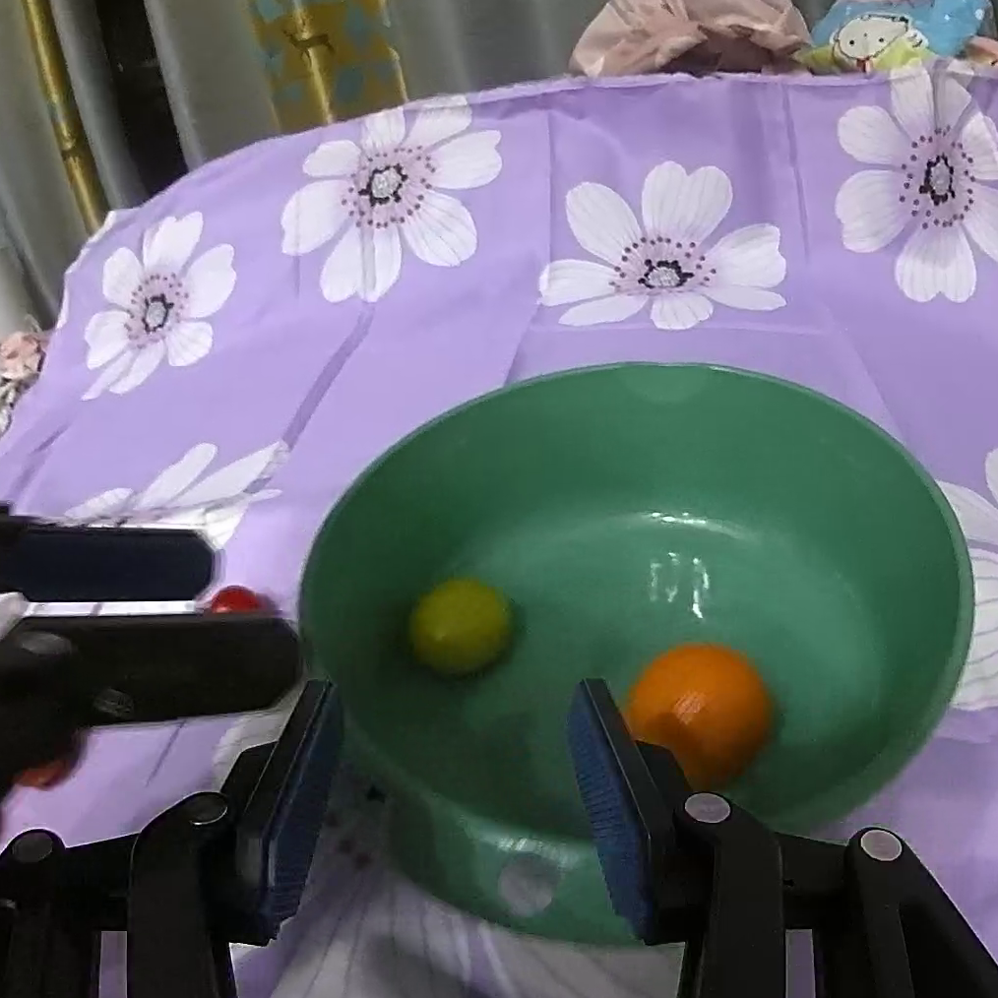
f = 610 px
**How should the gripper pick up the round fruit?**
Grip its sides gently, without squeezing hard.

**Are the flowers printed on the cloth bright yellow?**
No, their petals are white.

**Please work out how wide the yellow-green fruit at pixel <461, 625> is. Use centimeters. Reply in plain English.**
The span of the yellow-green fruit at pixel <461, 625> from edge to edge is 3.7 centimeters.

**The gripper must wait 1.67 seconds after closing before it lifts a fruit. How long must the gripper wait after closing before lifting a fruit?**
It must wait 1.67 seconds before lifting.

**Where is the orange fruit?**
The orange fruit is in the bowl.

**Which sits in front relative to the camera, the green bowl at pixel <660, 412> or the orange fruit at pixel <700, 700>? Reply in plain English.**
Of the two, the green bowl at pixel <660, 412> and the orange fruit at pixel <700, 700>, the one nearest the camera is the orange fruit.

